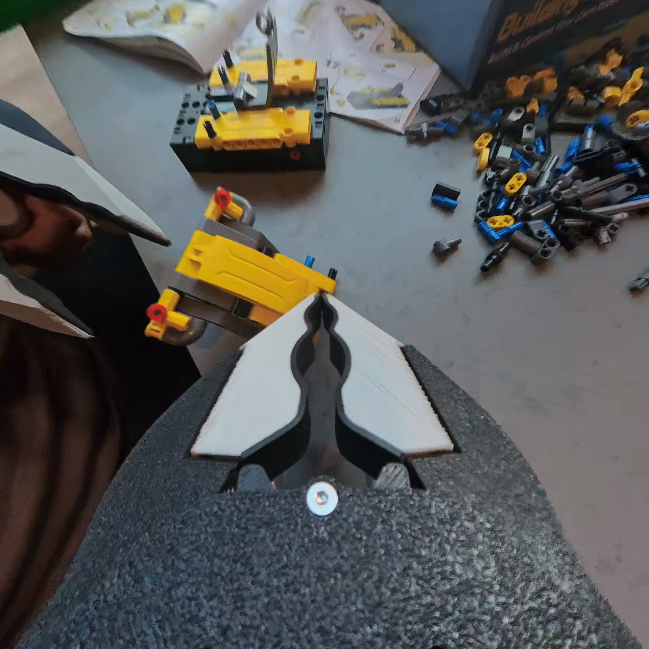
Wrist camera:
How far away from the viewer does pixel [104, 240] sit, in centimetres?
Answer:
31.0cm
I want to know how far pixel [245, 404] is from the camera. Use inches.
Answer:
3.0in
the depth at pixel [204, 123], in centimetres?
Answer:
16.5cm
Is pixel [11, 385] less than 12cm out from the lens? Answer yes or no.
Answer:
No
